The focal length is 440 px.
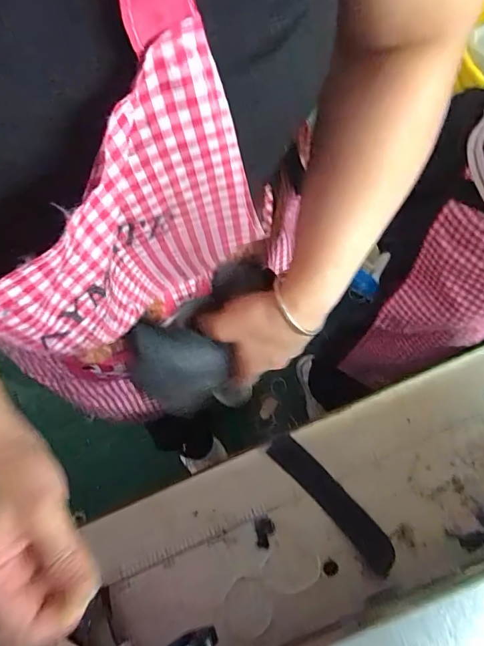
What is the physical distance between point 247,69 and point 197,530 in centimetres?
44.4

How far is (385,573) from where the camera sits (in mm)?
457

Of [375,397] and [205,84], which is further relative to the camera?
[375,397]

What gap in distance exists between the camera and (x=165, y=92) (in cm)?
17.8

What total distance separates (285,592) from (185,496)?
14.3 cm

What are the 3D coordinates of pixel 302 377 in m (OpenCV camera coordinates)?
(0.173, 0.154, 1.242)

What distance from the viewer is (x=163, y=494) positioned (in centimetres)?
48.6

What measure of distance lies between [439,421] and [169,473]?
803 mm

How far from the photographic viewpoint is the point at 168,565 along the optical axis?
460 mm

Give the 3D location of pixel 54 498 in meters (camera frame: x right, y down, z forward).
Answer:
(-0.113, 0.106, 0.263)

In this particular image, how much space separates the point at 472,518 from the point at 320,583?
18.0 cm

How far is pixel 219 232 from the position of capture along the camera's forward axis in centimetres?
27.2

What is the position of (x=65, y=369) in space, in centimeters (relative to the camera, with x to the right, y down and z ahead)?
(-18.2, 4.8, 45.1)

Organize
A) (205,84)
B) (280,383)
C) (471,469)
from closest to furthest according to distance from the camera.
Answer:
(205,84)
(471,469)
(280,383)

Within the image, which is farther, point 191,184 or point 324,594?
point 324,594

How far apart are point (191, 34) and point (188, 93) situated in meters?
0.021

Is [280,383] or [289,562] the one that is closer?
[289,562]

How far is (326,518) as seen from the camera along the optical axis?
47.5 cm

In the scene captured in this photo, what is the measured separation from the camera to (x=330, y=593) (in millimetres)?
451

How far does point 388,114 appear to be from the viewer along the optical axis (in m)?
0.289

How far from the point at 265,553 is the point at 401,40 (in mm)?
468

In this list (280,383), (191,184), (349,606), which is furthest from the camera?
(280,383)

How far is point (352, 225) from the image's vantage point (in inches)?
12.38
